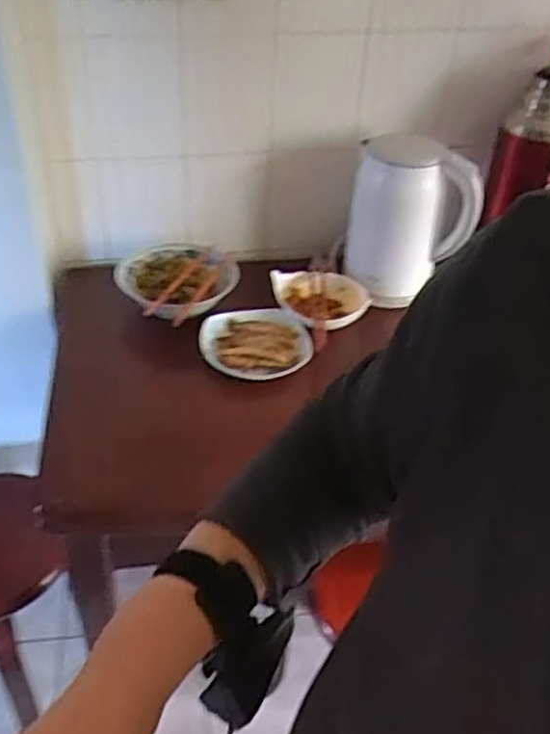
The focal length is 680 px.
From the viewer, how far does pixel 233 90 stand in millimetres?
1132

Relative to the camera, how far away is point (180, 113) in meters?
1.124

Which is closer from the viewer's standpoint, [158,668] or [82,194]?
[158,668]

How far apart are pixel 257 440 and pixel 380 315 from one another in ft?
1.518

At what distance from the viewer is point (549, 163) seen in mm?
1073

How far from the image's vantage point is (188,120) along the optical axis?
113.9 centimetres

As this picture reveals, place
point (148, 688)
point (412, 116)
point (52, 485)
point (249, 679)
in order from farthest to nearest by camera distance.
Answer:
point (52, 485) → point (412, 116) → point (249, 679) → point (148, 688)

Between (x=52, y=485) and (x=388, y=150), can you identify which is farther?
(x=52, y=485)

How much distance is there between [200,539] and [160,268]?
791mm

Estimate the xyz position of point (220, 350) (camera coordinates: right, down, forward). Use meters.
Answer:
(-0.084, -0.026, 1.036)

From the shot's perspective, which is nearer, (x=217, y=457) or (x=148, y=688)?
(x=148, y=688)

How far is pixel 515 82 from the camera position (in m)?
1.153

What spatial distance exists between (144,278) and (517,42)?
718mm

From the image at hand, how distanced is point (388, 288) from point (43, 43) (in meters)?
0.646

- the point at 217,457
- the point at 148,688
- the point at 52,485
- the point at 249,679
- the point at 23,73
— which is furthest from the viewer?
the point at 217,457

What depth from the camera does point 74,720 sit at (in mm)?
356

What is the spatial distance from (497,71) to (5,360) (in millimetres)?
981

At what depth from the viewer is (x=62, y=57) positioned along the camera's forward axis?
3.107ft

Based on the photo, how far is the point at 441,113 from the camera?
3.764ft

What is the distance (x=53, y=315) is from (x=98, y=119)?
327 mm

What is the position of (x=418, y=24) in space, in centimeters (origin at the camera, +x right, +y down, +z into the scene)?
(23.5, -56.3, 111.3)

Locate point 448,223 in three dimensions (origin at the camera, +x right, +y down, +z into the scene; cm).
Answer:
(27.5, -22.8, 109.8)

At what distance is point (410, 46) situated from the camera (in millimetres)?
1138
